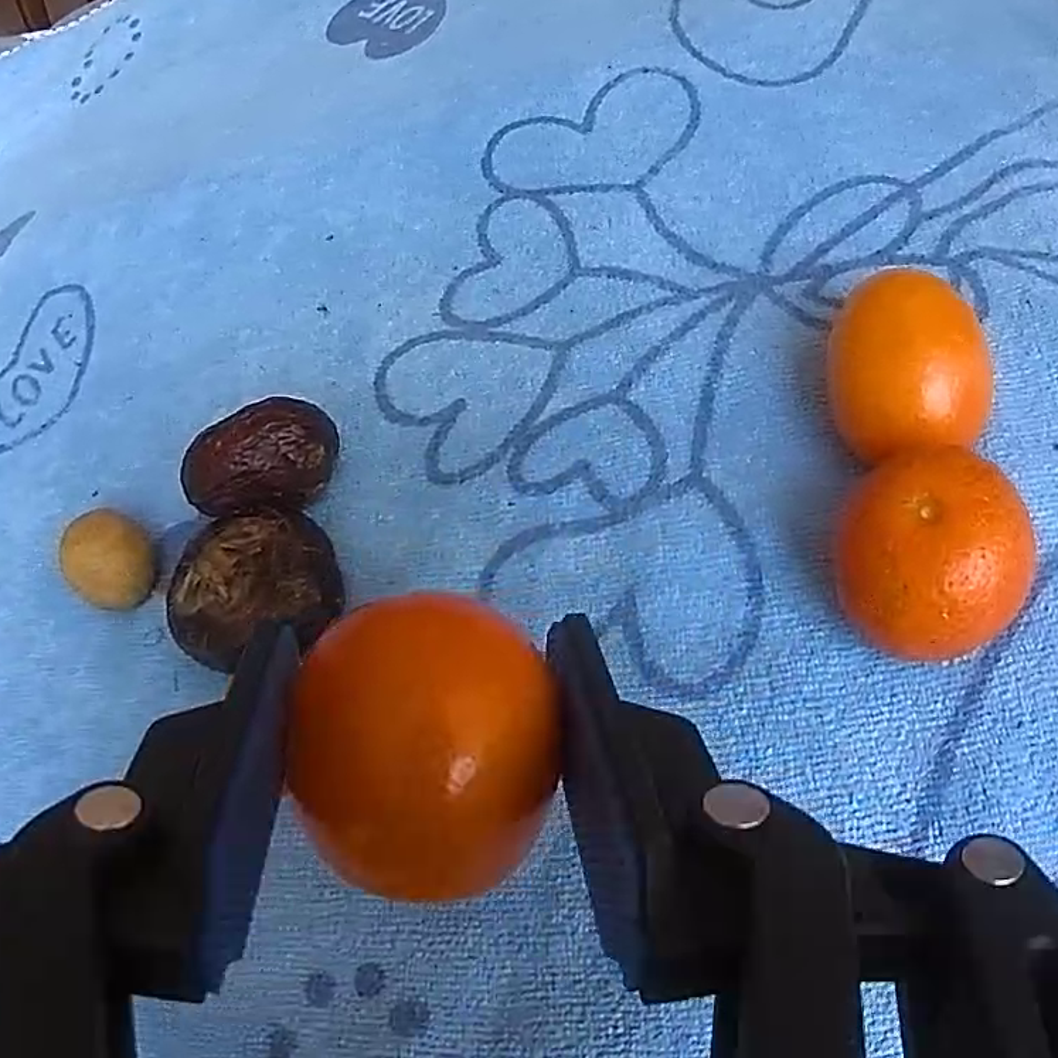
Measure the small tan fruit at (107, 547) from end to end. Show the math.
Actual size ≈ 2.7 cm
Edges: (107, 507), (107, 611)
Size in pixels = 611 - 507 = 104 px
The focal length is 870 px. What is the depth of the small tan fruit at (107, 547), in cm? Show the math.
Distance = focal length · actual size / size in pixels = 870 · 2.7 / 104 = 22.6 cm
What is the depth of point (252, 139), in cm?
35.2
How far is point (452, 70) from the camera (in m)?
0.330
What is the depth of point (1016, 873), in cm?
6.0
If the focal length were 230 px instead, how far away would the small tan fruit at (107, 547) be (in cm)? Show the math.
Distance = focal length · actual size / size in pixels = 230 · 2.7 / 104 = 6.0 cm
